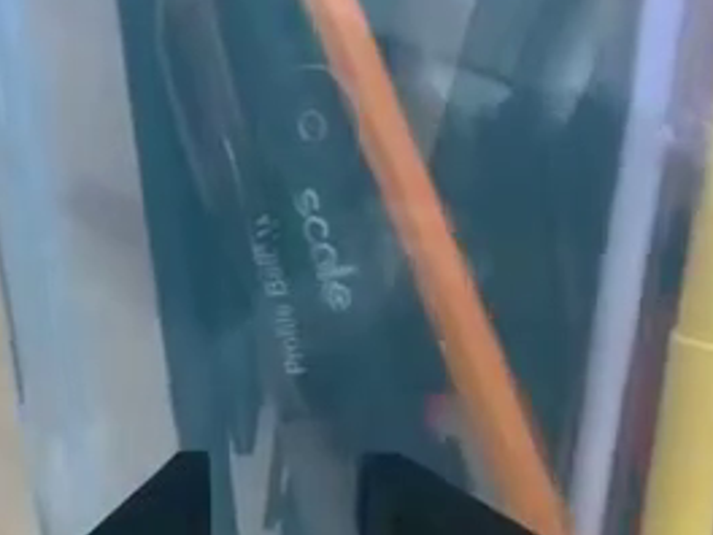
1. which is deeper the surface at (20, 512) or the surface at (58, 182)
Out of the surface at (20, 512) and the surface at (58, 182), the one further from the camera is the surface at (20, 512).
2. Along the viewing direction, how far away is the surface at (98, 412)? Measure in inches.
The distance from the camera to the surface at (98, 412) is 7.1 in.
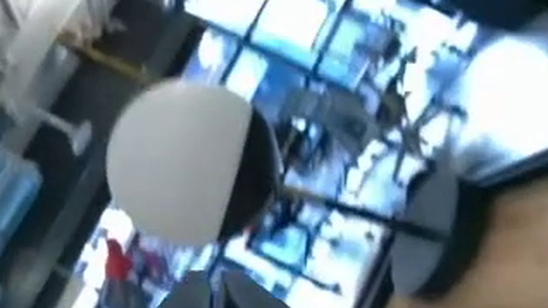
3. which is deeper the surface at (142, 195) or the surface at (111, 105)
Out of the surface at (142, 195) and the surface at (111, 105), the one further from the camera is the surface at (111, 105).
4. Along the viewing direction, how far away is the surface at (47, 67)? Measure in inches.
The distance from the camera to the surface at (47, 67) is 159.8 in.
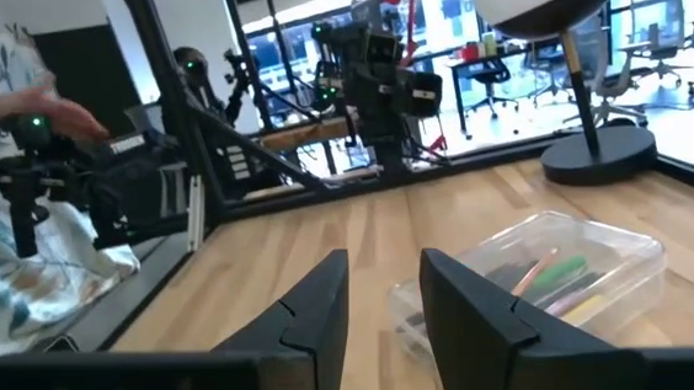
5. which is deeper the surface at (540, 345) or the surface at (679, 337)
Out of the surface at (540, 345) and the surface at (679, 337), the one further from the camera is the surface at (679, 337).
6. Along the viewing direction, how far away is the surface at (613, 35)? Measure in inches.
The distance from the camera to the surface at (613, 35) is 149.1 in.
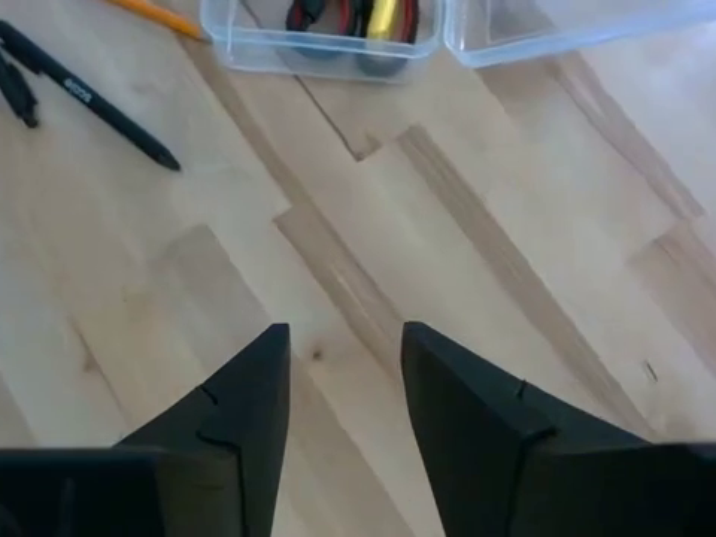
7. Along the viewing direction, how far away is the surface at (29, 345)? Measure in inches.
The distance from the camera to the surface at (29, 345) is 9.5 in.
